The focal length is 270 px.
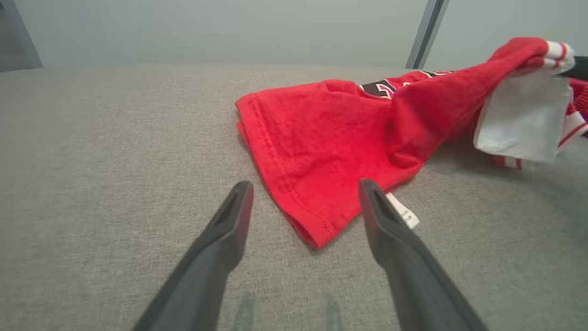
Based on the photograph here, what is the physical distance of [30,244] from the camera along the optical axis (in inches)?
6.28

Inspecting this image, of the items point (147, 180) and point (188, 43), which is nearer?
point (147, 180)

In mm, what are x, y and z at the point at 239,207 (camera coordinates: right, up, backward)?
(-18, -14, -86)

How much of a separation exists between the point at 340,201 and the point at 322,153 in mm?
42

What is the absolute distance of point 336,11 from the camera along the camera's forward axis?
2.172 feet

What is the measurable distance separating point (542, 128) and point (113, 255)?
326 millimetres

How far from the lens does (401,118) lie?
22.2 cm

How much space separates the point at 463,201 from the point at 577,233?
105 millimetres

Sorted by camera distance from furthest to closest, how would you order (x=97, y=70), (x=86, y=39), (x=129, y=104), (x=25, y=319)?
(x=86, y=39) → (x=97, y=70) → (x=129, y=104) → (x=25, y=319)

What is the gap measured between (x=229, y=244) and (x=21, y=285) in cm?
15.3

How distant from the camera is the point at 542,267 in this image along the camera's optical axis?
17.9 cm

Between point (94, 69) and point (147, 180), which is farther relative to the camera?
point (94, 69)

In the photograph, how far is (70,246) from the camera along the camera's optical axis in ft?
0.528

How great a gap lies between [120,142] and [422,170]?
0.264 metres

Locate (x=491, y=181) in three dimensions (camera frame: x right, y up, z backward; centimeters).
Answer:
(18.2, -1.5, -23.1)

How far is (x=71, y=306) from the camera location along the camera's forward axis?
13.9 cm

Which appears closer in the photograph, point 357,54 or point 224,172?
point 224,172

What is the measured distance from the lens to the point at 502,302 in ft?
0.529

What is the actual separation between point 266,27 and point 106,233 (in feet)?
2.058

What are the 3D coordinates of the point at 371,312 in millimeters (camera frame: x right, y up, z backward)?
(45, -86, -151)

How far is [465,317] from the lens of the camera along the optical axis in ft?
0.175

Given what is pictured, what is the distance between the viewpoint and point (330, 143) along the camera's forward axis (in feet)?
0.728

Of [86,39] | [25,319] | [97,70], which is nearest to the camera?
[25,319]
